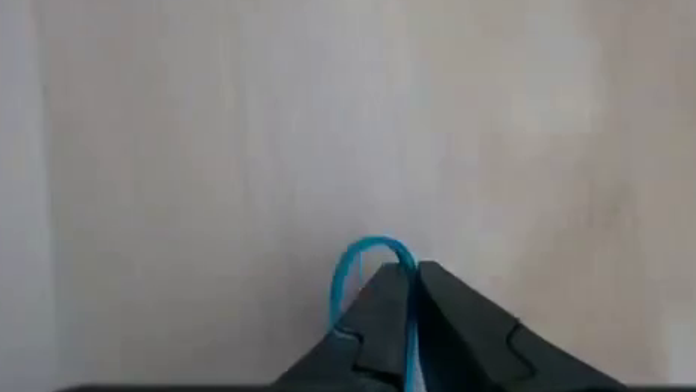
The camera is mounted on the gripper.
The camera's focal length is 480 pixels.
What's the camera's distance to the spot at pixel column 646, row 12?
The camera is 0.136 meters from the spot at pixel column 646, row 12.

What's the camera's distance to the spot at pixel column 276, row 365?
The camera is 0.114 meters from the spot at pixel column 276, row 365.

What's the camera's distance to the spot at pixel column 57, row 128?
The camera is 0.121 meters from the spot at pixel column 57, row 128.

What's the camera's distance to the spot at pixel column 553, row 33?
The camera is 0.133 meters from the spot at pixel column 553, row 33.

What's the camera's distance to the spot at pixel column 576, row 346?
The camera is 0.119 meters from the spot at pixel column 576, row 346.

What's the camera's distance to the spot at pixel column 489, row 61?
The camera is 0.131 meters from the spot at pixel column 489, row 61.

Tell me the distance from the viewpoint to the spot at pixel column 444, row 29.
0.132 meters from the camera.

